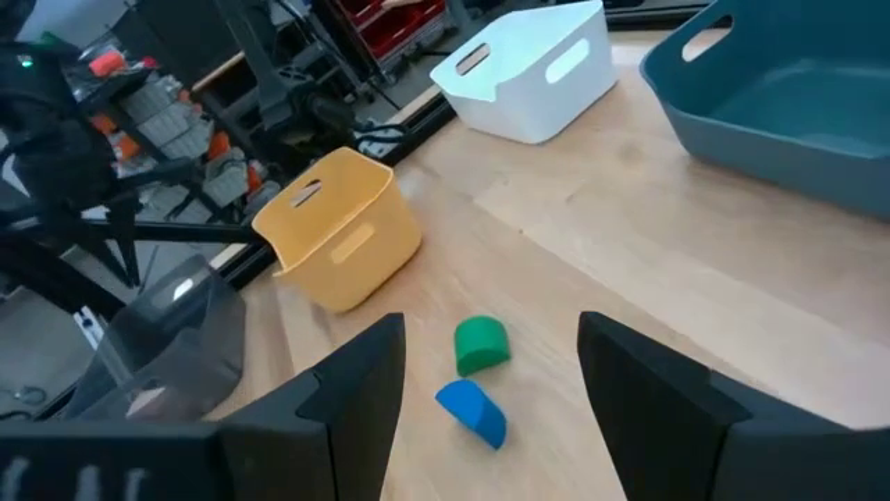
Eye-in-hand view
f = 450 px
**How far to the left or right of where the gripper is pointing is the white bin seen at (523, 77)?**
Right: 60 millimeters

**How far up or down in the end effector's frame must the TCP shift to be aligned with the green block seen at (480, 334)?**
Down: 100 millimeters

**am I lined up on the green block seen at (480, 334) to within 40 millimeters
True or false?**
False

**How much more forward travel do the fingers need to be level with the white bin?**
348 millimeters

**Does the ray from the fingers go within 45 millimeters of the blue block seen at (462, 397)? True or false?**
False

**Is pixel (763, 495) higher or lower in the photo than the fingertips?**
Lower

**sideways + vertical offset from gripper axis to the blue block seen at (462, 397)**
Left: 1 millimeter / down: 112 millimeters

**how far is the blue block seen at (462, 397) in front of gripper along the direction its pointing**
118 millimeters

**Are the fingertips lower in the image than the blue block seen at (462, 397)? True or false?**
False

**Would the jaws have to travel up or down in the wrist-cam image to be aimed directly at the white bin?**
Up

